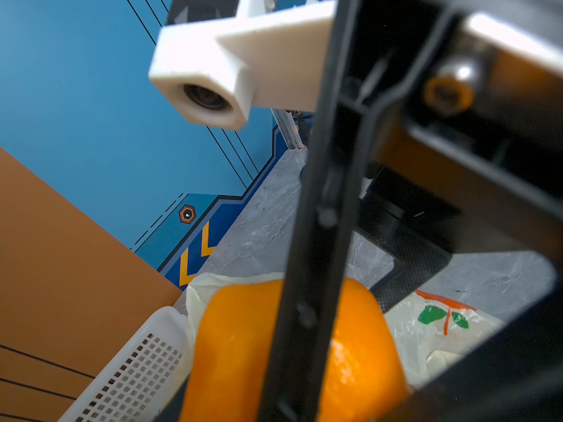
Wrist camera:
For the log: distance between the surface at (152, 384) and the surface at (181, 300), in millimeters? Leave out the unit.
176
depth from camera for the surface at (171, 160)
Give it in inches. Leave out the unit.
22.5
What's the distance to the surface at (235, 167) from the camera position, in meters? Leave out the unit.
0.718
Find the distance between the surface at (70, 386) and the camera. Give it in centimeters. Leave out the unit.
45.3
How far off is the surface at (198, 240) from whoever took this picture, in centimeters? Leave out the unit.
64.0
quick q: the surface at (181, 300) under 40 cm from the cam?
No
